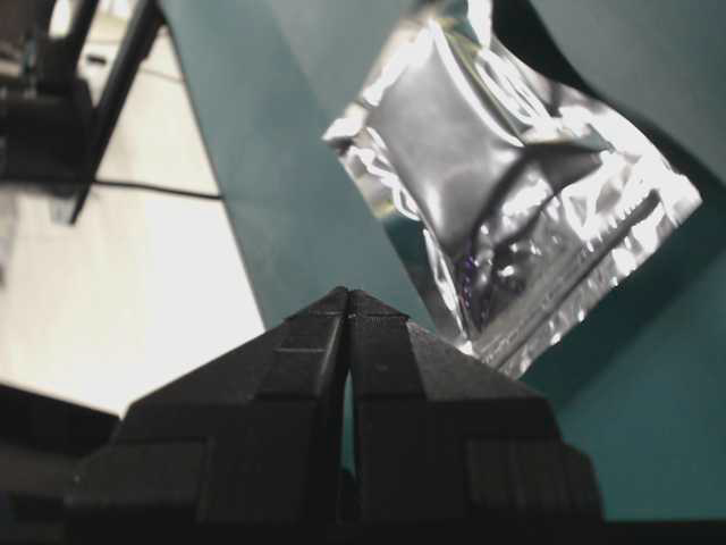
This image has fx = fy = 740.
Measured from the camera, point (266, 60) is 519 mm away.
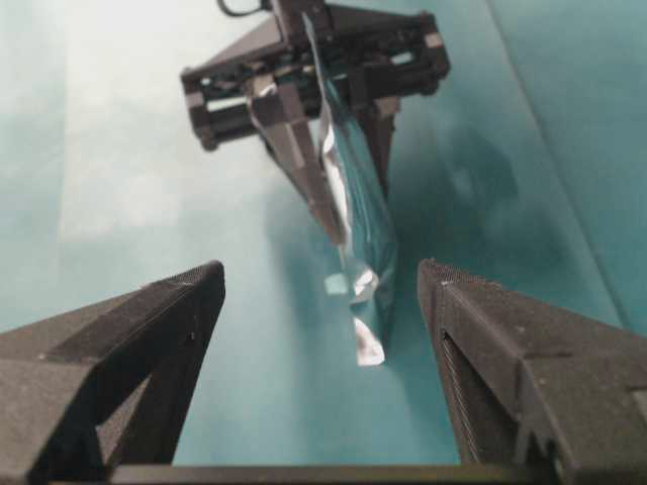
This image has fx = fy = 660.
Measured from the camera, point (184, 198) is 461 mm away.
